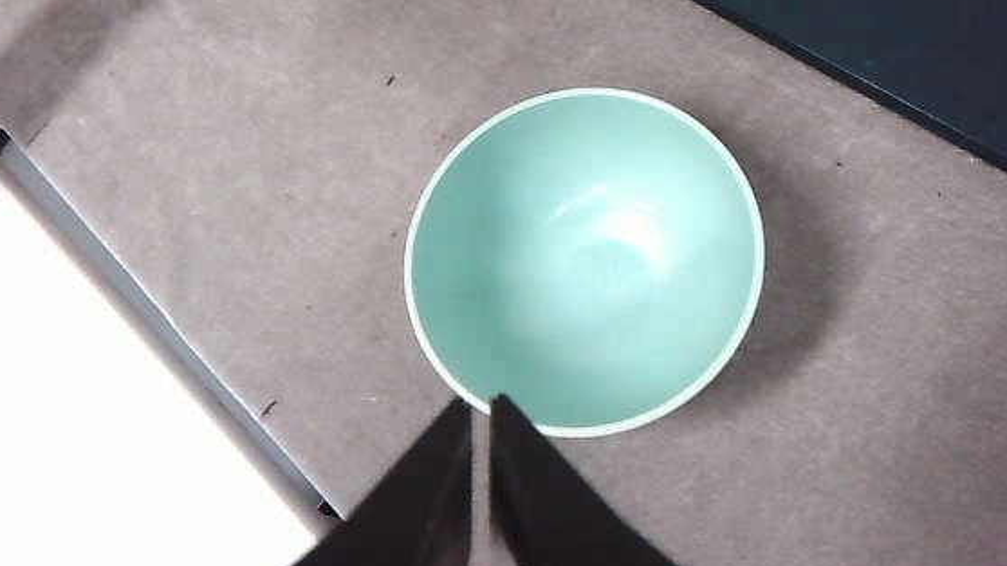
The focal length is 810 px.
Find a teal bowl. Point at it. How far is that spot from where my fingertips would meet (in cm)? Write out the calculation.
Where the fingertips would meet: pixel (482, 423), depth: about 12.3 cm
Teal bowl: pixel (583, 244), depth: about 32.6 cm
Forward = object depth - fingertip depth = 32.6 - 12.3 = 20.3 cm
Right of the fingertips: about 4.2 cm
Down from the fingertips: about -2.3 cm
Distance = sqrt(forward^2 + right^2 + down^2) = sqrt(20.3^2 + 4.2^2 + (-2.3)^2) = 20.9 cm
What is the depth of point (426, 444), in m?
0.105
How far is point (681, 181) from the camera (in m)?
0.303
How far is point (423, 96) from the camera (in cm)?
37.4
